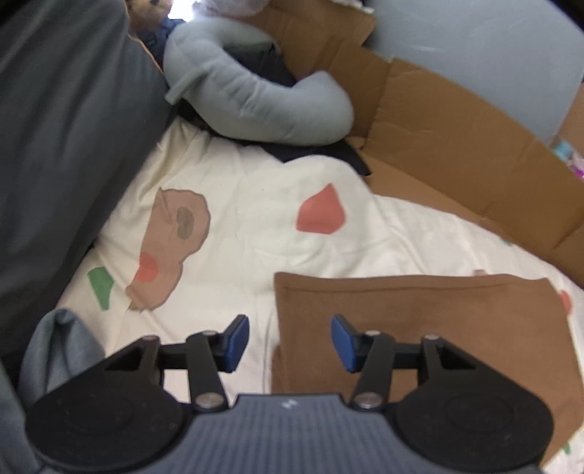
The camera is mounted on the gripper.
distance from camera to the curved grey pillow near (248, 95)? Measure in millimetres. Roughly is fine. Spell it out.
Two hundred fifty-five millimetres.
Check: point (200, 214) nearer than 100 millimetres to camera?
No.
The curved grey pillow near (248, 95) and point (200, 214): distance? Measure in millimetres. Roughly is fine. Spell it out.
One hundred forty millimetres.
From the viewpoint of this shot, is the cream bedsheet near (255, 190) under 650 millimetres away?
Yes.
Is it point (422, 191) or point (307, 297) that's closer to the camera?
Point (307, 297).
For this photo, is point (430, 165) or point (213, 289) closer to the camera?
Point (213, 289).
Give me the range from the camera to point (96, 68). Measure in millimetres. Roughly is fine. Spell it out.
One hundred sixty-eight millimetres.
